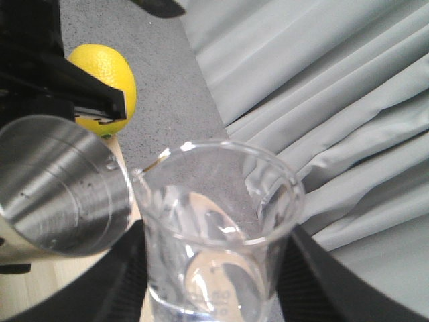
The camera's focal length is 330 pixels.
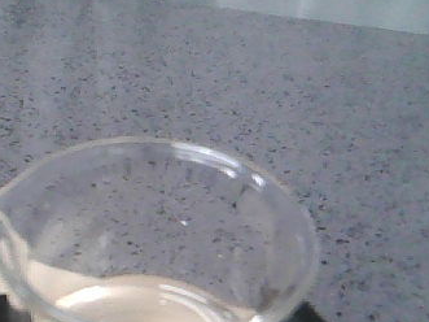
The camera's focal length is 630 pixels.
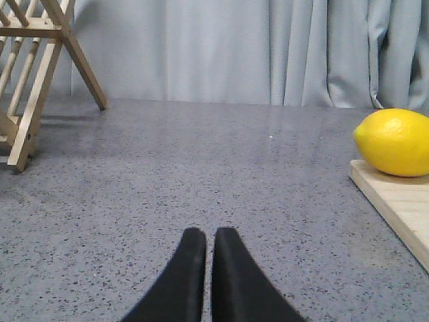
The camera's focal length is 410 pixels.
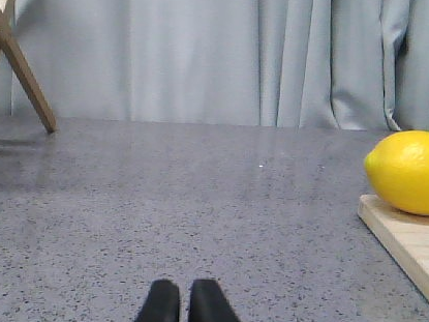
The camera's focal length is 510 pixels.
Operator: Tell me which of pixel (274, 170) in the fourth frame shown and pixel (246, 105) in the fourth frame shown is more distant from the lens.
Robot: pixel (246, 105) in the fourth frame shown
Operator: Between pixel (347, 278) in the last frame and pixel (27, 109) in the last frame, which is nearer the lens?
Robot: pixel (347, 278) in the last frame
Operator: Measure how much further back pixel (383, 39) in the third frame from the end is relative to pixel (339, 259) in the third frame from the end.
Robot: 8.0 inches
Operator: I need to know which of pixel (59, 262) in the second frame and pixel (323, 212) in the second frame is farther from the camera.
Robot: pixel (323, 212) in the second frame
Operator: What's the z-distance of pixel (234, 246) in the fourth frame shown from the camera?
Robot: 15.2 inches
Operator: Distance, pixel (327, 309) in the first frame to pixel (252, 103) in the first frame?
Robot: 23.4 inches
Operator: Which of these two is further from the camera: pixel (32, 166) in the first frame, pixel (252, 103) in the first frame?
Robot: pixel (252, 103) in the first frame
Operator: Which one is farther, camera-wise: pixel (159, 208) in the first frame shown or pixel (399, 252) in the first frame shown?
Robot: pixel (399, 252) in the first frame shown
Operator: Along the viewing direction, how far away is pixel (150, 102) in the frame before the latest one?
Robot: 29.4 inches
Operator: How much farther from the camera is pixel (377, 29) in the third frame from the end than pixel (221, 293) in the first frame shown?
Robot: 13.0 inches
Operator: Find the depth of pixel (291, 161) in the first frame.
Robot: 22.6 inches
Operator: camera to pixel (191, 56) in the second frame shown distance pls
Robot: 14.5 inches
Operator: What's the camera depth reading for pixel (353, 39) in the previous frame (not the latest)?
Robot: 27.8 inches
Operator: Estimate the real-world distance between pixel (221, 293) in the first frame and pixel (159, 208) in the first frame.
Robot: 1.4 inches
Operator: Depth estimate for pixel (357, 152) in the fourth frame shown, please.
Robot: 25.8 inches
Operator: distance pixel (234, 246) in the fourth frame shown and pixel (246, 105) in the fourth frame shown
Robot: 16.2 inches
